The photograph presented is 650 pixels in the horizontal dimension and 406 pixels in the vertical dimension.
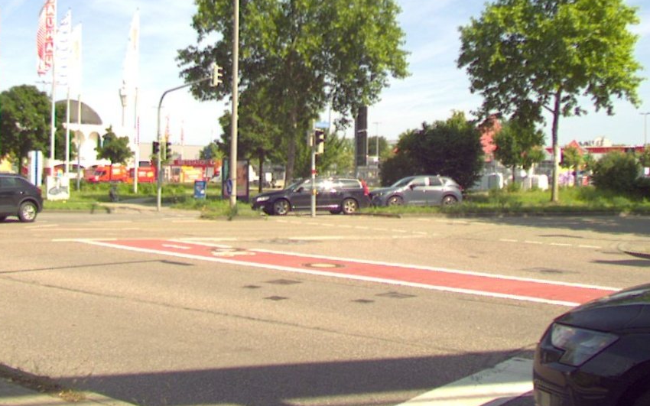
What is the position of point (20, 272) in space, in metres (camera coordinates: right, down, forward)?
(-4.71, 1.06, 11.55)

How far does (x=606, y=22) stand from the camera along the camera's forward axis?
39268mm

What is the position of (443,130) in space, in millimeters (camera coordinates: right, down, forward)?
(7432, -4494, 48719)

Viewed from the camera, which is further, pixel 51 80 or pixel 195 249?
pixel 51 80

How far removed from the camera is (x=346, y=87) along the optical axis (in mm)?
40053

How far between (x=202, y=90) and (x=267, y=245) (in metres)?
20.1

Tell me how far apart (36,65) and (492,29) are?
1023 inches

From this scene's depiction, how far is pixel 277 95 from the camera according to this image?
129 feet

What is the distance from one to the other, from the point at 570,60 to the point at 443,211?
1320cm

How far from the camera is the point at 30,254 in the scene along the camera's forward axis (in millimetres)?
14406

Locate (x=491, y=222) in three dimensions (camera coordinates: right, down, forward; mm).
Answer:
(5752, 629, 27248)

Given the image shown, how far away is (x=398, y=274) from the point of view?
12285 mm

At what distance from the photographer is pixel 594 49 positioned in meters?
40.2

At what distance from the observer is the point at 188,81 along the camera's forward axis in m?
36.6

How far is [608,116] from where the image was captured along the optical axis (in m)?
42.4

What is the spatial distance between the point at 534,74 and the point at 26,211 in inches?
1008

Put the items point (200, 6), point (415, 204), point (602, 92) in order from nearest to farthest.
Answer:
point (415, 204), point (200, 6), point (602, 92)

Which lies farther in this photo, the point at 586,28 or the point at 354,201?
the point at 586,28

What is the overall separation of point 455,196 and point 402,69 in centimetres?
704

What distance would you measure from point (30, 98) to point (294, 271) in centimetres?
5527

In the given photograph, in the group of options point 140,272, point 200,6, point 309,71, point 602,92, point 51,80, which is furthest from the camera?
point 51,80

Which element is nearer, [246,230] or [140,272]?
[140,272]

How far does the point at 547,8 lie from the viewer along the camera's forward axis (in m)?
42.0
